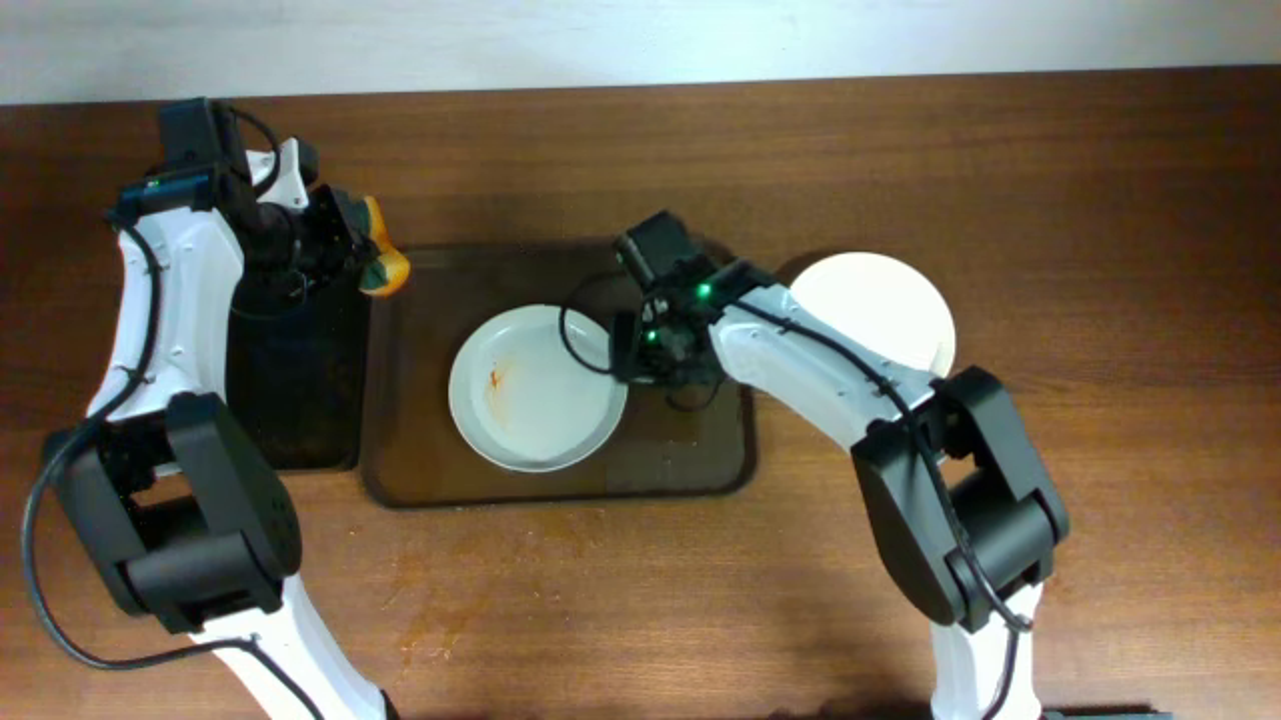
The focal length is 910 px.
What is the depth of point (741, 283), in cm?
67.6
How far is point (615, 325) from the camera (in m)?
0.837
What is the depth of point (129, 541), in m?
0.494
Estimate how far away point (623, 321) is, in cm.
84.0
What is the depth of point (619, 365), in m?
0.831
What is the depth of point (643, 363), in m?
0.839
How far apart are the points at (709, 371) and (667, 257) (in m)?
0.165
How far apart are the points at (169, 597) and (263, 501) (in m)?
0.074
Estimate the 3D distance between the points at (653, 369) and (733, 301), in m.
0.194
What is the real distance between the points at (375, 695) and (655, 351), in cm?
35.7
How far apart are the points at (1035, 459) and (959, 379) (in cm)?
6.1
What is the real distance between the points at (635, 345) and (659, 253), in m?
0.133
